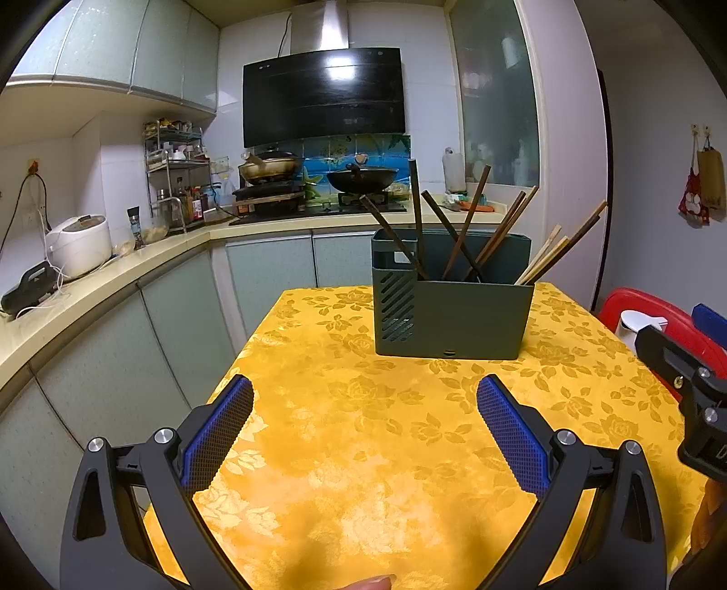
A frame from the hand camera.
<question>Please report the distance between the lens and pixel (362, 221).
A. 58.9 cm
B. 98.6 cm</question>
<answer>B</answer>
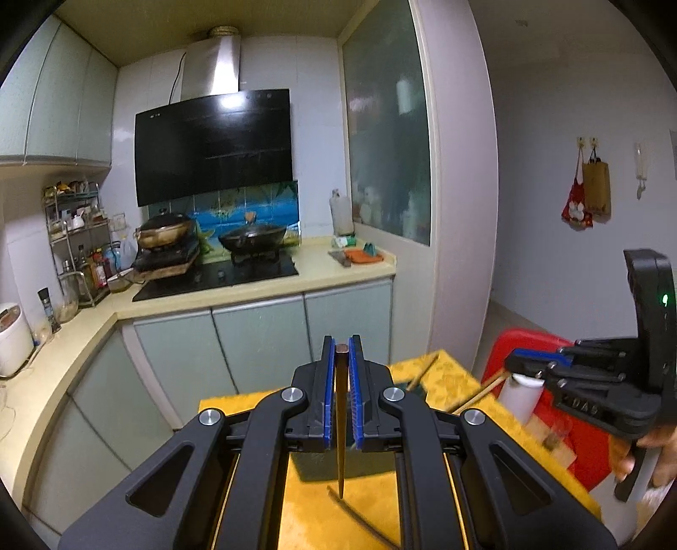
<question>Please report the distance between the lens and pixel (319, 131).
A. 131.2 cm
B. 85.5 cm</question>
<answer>A</answer>
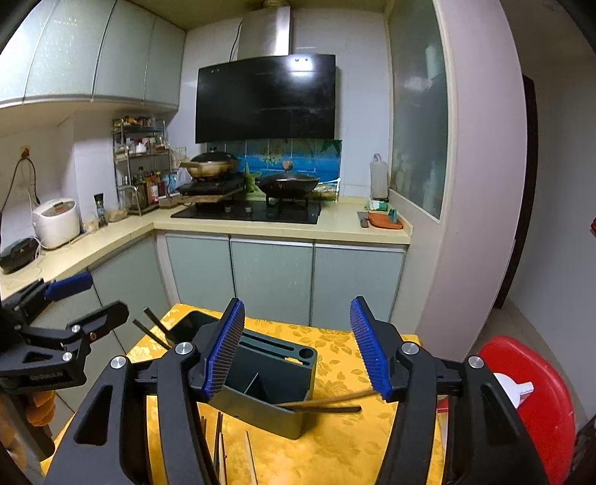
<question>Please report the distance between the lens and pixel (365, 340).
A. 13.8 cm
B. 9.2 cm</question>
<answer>B</answer>
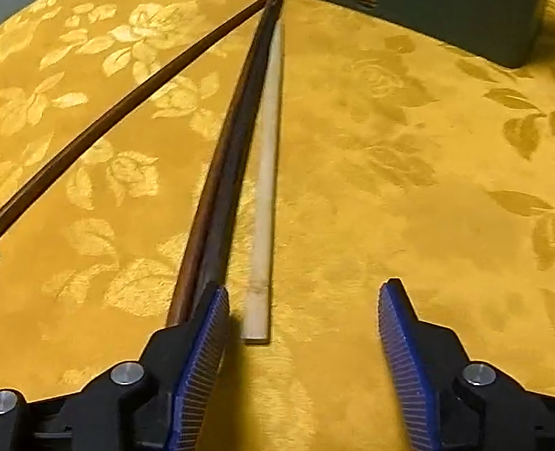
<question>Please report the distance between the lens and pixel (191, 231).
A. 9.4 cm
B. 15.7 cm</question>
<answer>B</answer>
